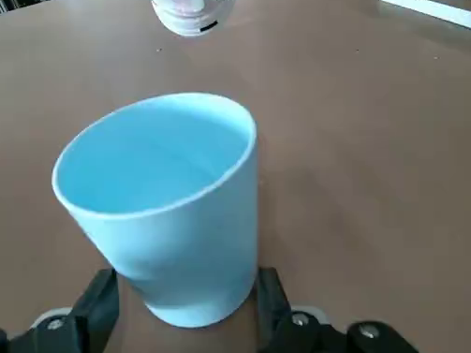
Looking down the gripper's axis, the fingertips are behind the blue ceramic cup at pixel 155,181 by 0.8 inches.
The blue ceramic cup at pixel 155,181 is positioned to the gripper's left.
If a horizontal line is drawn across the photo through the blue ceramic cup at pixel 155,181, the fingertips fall below it.
